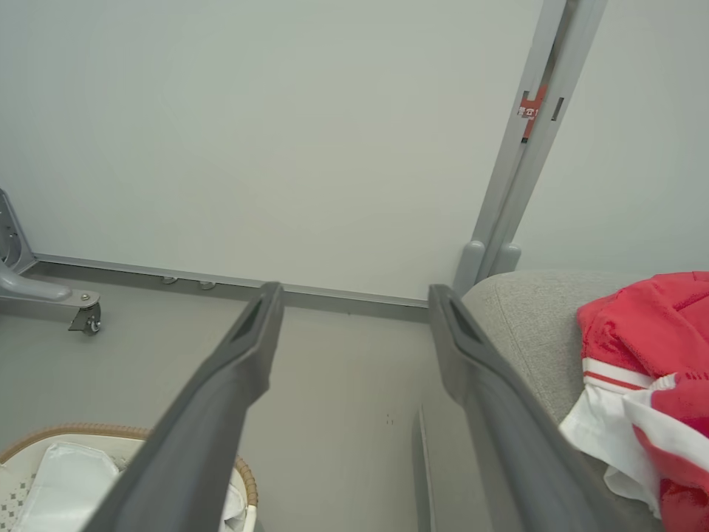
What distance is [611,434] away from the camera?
229 mm

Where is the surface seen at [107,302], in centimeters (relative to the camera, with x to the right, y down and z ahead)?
(-55.2, 8.2, 78.2)

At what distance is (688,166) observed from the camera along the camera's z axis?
59.6cm

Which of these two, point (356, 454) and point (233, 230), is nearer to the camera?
point (356, 454)

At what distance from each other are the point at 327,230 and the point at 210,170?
0.240 meters

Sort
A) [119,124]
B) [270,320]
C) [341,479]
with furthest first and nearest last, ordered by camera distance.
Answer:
[119,124] > [341,479] > [270,320]

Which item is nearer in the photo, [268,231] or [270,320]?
[270,320]

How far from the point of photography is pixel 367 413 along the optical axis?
0.626m

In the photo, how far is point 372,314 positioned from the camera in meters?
0.835

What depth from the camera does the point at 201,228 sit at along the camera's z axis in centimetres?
71.2

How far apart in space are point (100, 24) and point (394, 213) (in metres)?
0.559

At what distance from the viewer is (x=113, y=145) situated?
0.628 m

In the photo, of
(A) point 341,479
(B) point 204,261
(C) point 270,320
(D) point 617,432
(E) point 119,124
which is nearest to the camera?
(C) point 270,320

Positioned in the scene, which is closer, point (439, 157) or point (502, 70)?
point (502, 70)

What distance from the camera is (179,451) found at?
0.059m

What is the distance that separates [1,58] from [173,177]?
0.329 meters

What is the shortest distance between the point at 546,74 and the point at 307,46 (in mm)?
365

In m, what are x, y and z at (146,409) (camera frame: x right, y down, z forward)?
(-0.346, 0.239, 0.585)

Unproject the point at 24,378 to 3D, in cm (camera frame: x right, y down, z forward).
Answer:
(-58.5, 20.0, 60.4)

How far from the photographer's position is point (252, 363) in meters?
0.081

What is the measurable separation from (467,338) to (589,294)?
1.188 feet

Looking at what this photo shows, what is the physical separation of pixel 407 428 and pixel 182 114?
64.9 cm

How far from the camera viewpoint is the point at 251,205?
0.679 m
